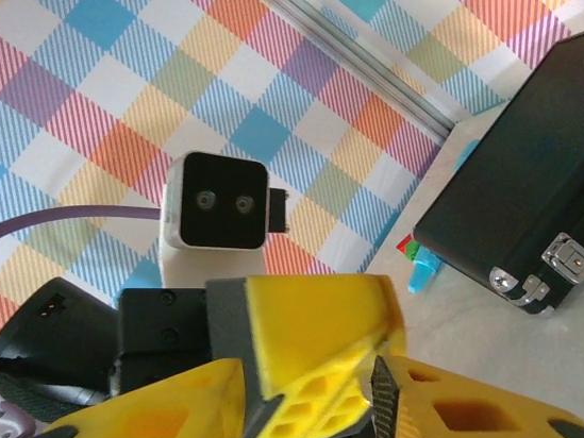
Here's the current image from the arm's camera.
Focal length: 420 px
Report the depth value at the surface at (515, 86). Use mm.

I'd say 672 millimetres.

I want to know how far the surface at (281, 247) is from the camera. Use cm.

Approximately 80.2 centimetres.

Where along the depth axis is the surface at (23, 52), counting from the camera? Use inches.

Somewhere near 28.4 inches.

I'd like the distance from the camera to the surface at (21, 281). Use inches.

27.5 inches from the camera.

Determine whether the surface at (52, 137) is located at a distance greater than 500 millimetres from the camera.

Yes.

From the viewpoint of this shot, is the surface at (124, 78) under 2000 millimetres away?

Yes.

